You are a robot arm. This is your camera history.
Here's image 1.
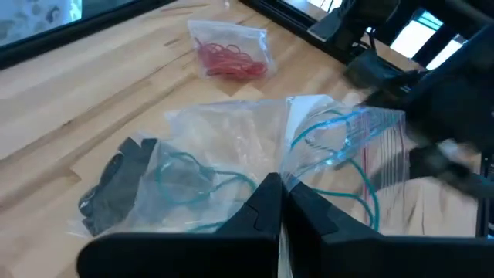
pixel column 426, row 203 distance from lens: 15.8 in.
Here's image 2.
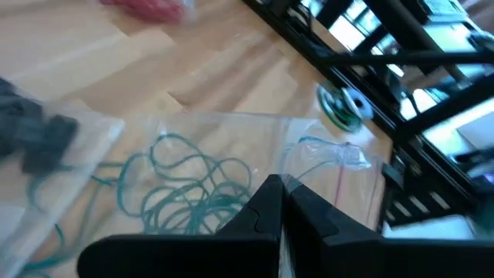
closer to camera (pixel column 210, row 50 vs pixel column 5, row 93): Pixel column 5, row 93.
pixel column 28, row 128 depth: 8.0 in.
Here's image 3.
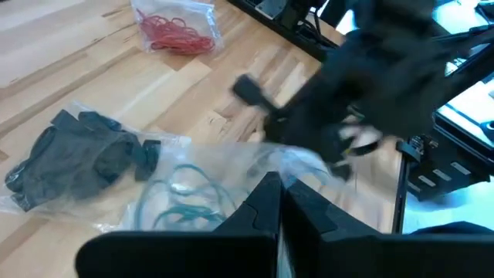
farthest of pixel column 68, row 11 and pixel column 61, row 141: Pixel column 68, row 11.
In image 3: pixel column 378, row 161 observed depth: 18.8 in.
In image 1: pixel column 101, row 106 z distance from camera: 14.7 in.
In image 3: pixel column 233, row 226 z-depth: 2.4 in.
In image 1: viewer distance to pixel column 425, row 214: 15.3 in.
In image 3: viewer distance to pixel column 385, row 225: 16.0 in.
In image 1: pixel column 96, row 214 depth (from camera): 10.0 in.
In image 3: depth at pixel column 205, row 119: 15.8 in.
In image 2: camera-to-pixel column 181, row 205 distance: 10.4 in.
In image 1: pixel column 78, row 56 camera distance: 16.5 in.
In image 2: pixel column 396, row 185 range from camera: 17.6 in.
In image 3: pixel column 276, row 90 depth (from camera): 19.4 in.
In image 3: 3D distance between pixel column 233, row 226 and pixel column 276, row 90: 17.8 in.
